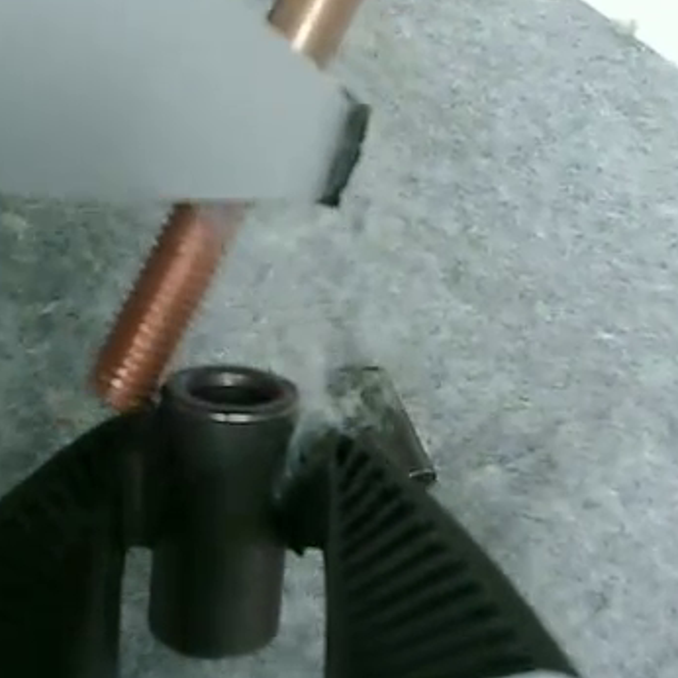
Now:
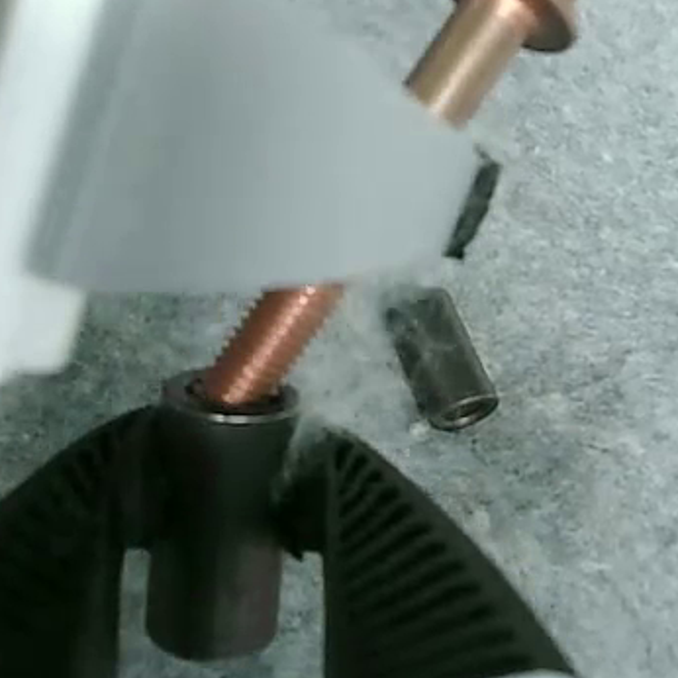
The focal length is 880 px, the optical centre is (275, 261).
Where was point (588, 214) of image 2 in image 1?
[523, 289]
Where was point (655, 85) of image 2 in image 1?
[585, 162]
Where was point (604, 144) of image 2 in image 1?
[537, 220]
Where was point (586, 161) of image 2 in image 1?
[521, 238]
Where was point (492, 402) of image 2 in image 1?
[430, 476]
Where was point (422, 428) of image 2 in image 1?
hidden
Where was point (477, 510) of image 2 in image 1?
hidden
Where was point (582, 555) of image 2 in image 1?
hidden
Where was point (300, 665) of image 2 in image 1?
out of view
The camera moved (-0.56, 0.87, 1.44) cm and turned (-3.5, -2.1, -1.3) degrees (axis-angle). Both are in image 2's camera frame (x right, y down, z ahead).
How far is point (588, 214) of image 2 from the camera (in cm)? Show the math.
In image 1: (523, 289)
Lens distortion: small
Without the rotation = (523, 289) rotated by (3.5, 2.1, 1.3) degrees = (558, 241)
Disparity in x = 558 - 588 = -30 px
Pixels from centre = 558 - 275 = 283 px
Depth = (focal length * move right - pixels from centre * move ahead) / disparity = (880 * (-0.56) - 283 * 1.44) / (-30) = (-492.8 - 407.52) / (-30) = -900.32 / (-30) = 30.0 cm
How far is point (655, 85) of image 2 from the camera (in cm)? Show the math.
In image 1: (585, 162)
Lens distortion: small
Without the rotation = (585, 162) rotated by (3.5, 2.1, 1.3) degrees = (627, 113)
Disparity in x = 627 - 655 = -28 px
Pixels from centre = 627 - 275 = 352 px
Depth = (focal length * move right - pixels from centre * move ahead) / disparity = (880 * (-0.56) - 352 * 1.44) / (-28) = (-492.8 - 506.88) / (-28) = -999.68 / (-28) = 35.7 cm
